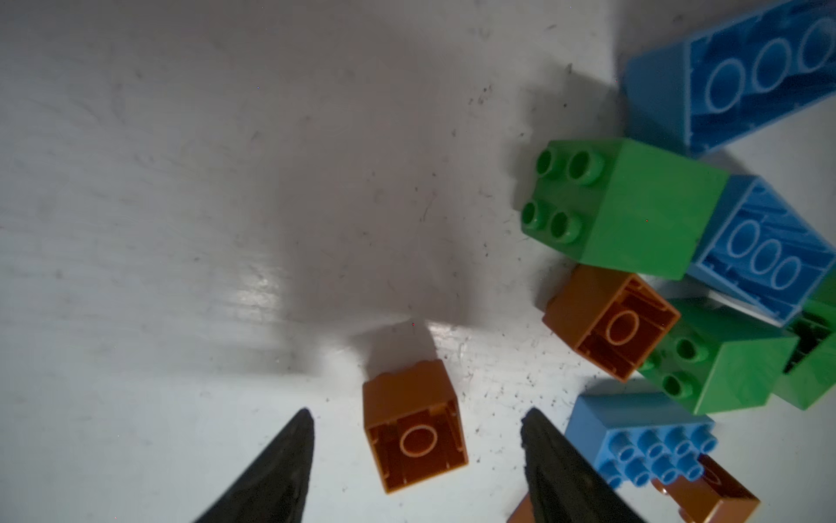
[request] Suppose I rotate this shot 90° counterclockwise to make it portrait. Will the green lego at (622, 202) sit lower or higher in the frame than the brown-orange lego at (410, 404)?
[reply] higher
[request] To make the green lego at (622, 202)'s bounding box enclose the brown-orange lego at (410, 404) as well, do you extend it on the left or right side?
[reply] left
